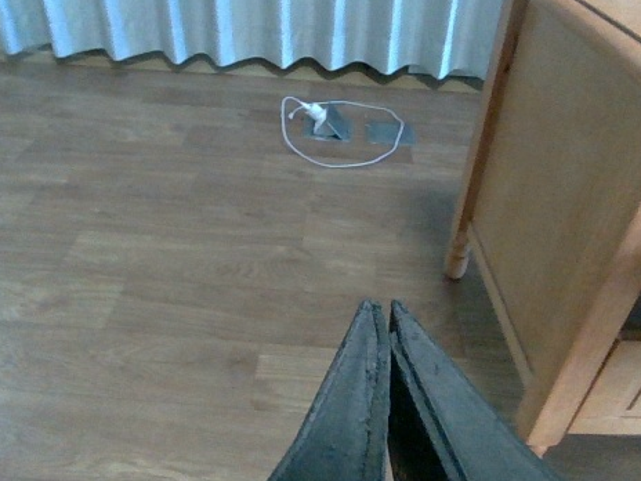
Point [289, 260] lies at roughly 39 inches from the camera.
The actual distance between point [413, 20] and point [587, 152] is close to 49 inches.
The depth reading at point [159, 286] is 37 inches.
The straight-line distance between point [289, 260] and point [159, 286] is 9 inches.
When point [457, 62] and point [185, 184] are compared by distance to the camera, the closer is point [185, 184].
